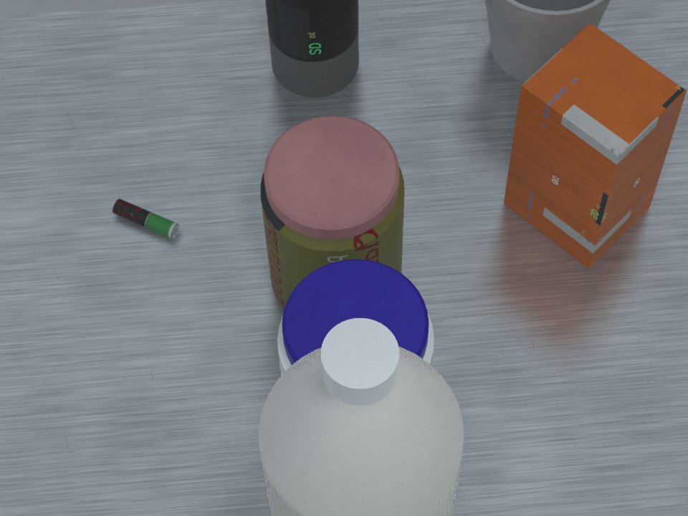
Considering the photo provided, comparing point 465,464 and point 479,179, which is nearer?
point 465,464

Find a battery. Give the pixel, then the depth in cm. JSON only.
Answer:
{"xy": [145, 218], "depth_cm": 95.0}

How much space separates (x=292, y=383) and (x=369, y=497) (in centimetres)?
5.8

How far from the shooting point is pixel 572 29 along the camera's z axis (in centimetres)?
94.3

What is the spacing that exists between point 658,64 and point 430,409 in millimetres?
484

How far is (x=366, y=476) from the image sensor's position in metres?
0.599

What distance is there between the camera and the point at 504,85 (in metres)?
1.008

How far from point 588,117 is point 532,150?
0.198ft

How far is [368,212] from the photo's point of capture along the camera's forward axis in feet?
2.676

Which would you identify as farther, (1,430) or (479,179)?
(479,179)

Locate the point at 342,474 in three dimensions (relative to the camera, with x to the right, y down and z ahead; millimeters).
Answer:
(0, 87, 599)

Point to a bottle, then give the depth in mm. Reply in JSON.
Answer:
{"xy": [361, 431], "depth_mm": 586}

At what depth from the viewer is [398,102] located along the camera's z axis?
1003 millimetres

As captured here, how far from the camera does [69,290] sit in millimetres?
936

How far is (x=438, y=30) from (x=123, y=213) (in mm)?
256

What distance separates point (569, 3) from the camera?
1019 millimetres

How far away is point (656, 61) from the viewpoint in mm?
1016

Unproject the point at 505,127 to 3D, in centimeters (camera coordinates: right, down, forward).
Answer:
(10.8, -8.7, 99.1)

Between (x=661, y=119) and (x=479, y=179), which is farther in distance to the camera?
(x=479, y=179)
